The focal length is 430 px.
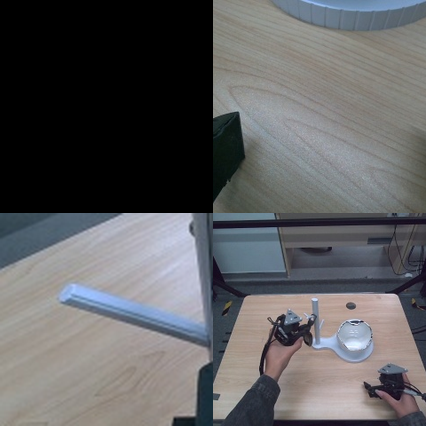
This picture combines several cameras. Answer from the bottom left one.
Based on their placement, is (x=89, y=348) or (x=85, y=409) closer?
(x=85, y=409)

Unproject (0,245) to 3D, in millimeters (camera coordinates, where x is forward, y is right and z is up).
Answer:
(1546, -325, 233)

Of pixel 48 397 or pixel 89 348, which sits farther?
pixel 89 348

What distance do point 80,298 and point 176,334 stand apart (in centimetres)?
3.4

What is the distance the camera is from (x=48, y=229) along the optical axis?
1.560m

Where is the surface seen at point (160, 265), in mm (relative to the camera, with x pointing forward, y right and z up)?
(404, 51, 50)

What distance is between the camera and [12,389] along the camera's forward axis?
33.6cm

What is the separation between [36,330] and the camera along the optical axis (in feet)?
1.235

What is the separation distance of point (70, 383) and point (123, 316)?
0.195m

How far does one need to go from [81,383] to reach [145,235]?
0.603 feet

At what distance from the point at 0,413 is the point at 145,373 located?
104 mm

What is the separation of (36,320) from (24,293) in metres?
0.041

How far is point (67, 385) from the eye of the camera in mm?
327

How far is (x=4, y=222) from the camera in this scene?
164.4 cm

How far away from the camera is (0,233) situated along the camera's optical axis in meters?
1.596

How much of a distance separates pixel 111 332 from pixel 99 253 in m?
0.108

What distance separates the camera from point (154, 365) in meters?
0.321

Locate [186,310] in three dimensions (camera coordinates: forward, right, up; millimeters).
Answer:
(356, 66, 8)

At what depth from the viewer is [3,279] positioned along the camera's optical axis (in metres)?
0.434

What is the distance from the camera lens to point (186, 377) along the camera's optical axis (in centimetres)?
30.7
